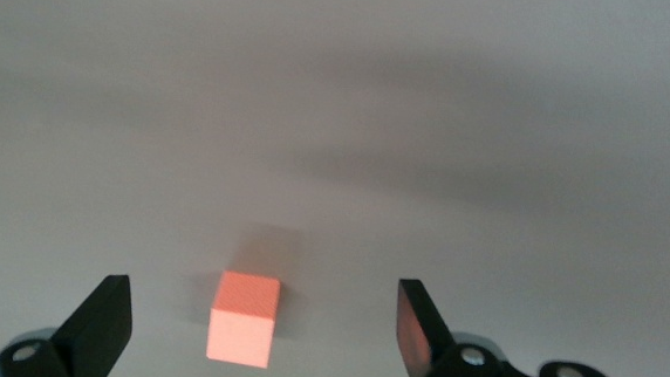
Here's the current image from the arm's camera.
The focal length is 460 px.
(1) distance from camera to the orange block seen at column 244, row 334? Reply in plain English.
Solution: The camera is 43.8 centimeters from the orange block seen at column 244, row 334.
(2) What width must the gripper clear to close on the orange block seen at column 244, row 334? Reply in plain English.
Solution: My estimate is 6.3 centimeters.
